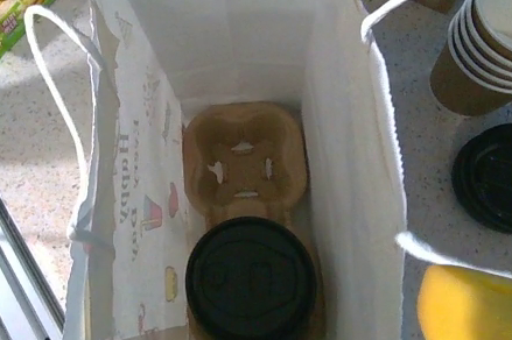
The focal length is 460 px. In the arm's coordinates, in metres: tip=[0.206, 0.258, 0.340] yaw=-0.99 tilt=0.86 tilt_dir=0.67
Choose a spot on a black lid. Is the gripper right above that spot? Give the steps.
Black lid: pixel (252, 280)
Where the gripper would land: (239, 306)
Gap right in the picture: about 0.010 m
Gap up in the picture: about 0.016 m
Picture right, in the arm's axes = (cos(yaw), sin(yaw)) = (cos(-0.99), sin(-0.99)) = (0.549, -0.836)
Picture up, in the arm's axes = (-sin(yaw), cos(yaw)) = (0.836, 0.549)
Move = gap right * picture right + gap up * picture up = 0.010 * (0.549, -0.836) + 0.016 * (0.836, 0.549) = (0.019, 0.000) m
Goal = tip + move = (0.206, 0.258) + (0.019, 0.000) = (0.225, 0.258) m
Length of the move = sqrt(0.019^2 + 0.000^2) = 0.019 m
Lined up (within 0.02 m)? 0.019 < 0.02, so yes
